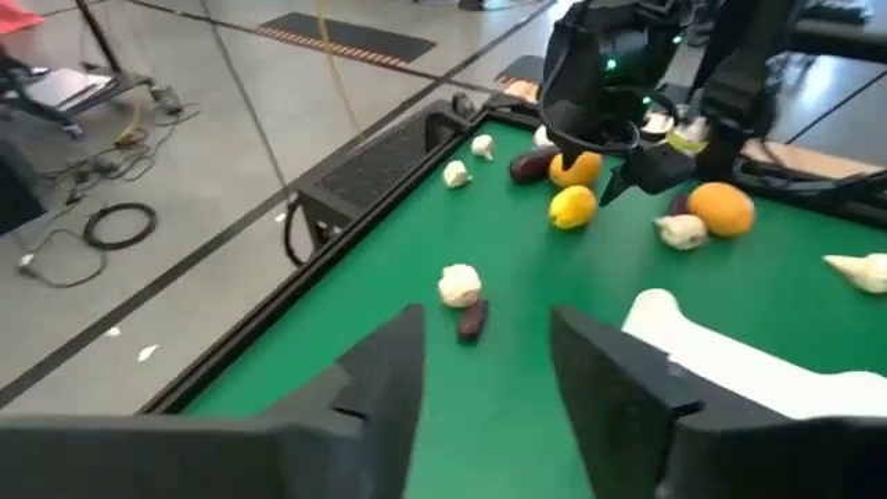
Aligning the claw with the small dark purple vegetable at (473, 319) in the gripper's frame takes 2 centimetres to the right and 16 centimetres down.
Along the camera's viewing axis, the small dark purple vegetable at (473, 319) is 46 centimetres out.
